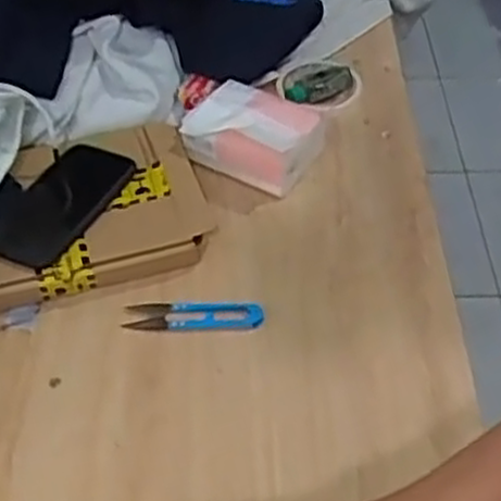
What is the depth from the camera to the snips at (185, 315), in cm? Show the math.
Edges: (128, 317), (265, 317)
True span parallel to the image plane ≈ 11.8 cm
Span in the image = 265 − 128 = 137 px
Focal length ≈ 820 px
Depth = focal length × true span / span in the image = 820 × 11.8 / 137 = 70.6 cm
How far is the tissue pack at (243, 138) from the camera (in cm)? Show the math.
Edges: (183, 92), (323, 144)
True span parallel to the image plane ≈ 15.0 cm
Span in the image = √((323 − 183)² + (144 − 92)²) = 149 px
Depth = focal length × true span / span in the image = 820 × 15.0 / 149 = 82.6 cm
